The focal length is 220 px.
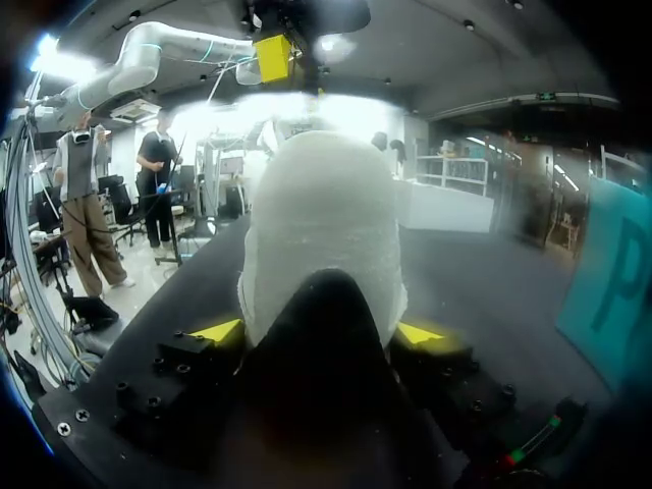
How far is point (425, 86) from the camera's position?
333.2 cm

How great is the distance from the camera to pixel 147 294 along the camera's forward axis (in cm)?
134.3

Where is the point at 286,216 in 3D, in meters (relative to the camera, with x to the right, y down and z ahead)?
(-0.012, -0.011, 0.076)

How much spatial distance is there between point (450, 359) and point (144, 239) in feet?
12.694

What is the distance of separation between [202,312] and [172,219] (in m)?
2.189

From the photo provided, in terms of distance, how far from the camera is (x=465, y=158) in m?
2.889

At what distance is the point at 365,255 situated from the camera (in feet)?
0.257

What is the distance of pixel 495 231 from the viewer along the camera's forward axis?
1.595 ft

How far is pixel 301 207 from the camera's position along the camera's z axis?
2.98 inches

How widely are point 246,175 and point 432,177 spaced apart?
3934 mm

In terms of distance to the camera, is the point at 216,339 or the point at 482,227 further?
the point at 482,227

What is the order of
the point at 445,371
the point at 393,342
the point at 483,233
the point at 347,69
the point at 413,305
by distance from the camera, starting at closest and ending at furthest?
the point at 445,371 → the point at 393,342 → the point at 413,305 → the point at 483,233 → the point at 347,69

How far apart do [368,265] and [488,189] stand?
142.18 inches

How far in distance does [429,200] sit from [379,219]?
0.417 meters

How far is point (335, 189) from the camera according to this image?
2.98 inches

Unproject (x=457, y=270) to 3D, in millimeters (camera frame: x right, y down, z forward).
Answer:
(187, 31, 245)

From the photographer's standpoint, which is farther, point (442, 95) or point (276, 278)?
point (442, 95)

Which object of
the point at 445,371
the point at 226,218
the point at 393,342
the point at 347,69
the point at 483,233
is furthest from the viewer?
the point at 347,69

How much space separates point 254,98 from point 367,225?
15.496 ft

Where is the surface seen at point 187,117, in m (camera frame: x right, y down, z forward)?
(-2.830, -2.802, 3.392)

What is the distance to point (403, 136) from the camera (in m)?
4.337

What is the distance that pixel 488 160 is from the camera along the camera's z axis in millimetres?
2323

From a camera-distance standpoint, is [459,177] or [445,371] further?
[459,177]
